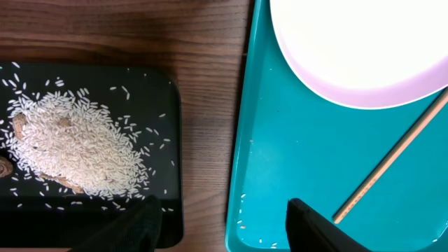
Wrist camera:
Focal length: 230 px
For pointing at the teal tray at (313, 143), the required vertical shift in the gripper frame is down.
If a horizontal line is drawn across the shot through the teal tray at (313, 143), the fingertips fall below it.
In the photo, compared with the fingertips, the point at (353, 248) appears lower.
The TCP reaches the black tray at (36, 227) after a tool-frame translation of 20 cm to the left, 13 cm down and 10 cm forward.
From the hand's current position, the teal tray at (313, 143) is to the right.
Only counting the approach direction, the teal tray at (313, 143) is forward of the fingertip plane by 13 cm.
